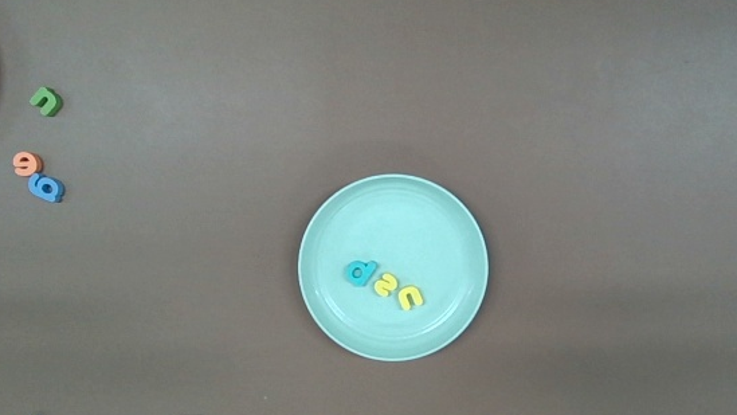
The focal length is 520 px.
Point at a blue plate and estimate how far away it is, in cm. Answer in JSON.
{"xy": [403, 223], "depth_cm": 55.5}
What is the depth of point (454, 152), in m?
0.55
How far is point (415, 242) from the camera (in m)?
0.56
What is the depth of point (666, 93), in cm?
54.0
